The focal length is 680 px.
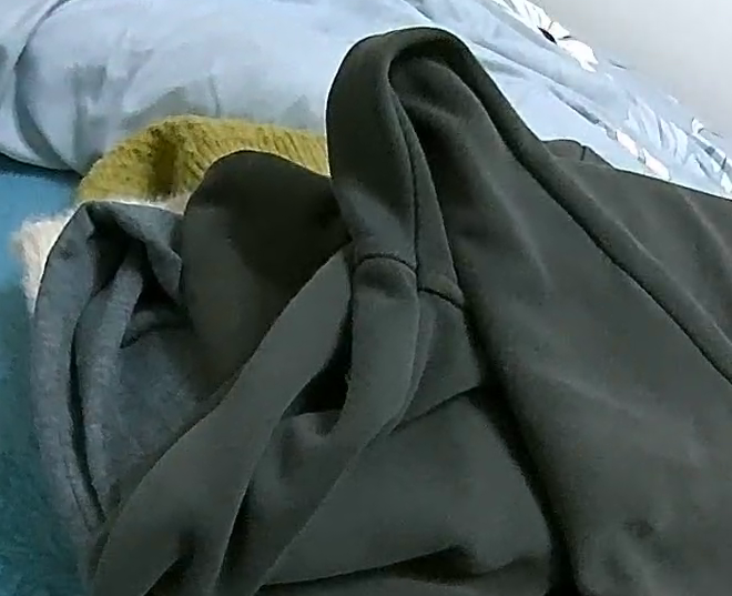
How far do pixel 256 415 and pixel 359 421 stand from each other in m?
0.026

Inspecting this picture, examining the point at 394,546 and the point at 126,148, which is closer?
the point at 394,546

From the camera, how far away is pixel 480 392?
20.6cm

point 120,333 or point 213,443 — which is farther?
point 120,333

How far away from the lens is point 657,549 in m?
0.192

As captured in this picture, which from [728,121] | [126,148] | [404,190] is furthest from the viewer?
[728,121]

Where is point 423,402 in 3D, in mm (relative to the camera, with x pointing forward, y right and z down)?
(194, 17, 30)

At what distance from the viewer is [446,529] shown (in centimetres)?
18.1

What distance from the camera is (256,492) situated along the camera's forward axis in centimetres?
16.4

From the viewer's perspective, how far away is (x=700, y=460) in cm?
20.6

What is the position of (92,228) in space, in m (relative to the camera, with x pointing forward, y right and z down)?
(0.244, -0.102, -0.030)

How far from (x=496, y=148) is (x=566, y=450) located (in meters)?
0.100

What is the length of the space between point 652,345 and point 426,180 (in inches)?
3.72

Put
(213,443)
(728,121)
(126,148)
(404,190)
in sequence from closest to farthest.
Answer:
(213,443)
(404,190)
(126,148)
(728,121)

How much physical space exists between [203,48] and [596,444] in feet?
1.195

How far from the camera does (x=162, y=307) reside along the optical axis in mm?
245

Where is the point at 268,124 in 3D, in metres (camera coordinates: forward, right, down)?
(0.414, -0.057, -0.110)

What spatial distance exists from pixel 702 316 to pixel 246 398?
162 millimetres

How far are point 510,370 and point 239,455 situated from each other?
3.38 inches

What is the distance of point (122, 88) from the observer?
16.22 inches

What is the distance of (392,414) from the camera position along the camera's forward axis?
0.176 m

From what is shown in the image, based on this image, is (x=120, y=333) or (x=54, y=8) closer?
(x=120, y=333)

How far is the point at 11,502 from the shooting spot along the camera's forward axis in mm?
263
